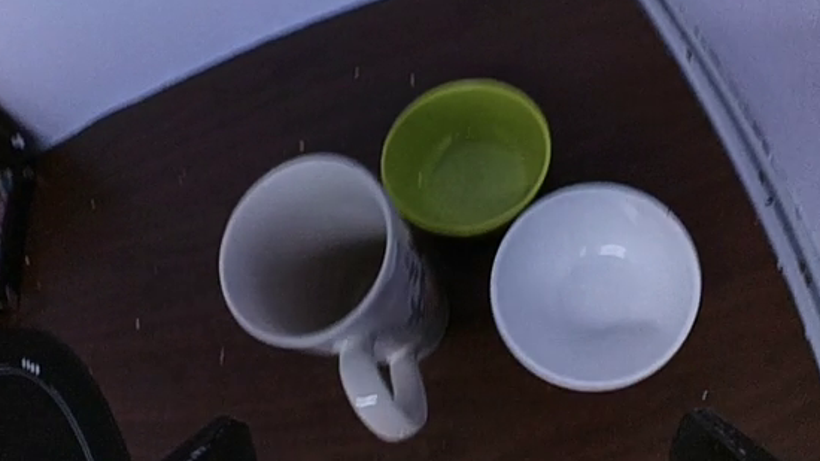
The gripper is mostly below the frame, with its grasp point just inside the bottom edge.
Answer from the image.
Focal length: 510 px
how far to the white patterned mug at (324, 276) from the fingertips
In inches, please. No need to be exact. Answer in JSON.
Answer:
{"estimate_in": 8}
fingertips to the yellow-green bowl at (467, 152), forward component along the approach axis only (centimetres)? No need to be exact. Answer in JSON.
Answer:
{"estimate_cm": 30}
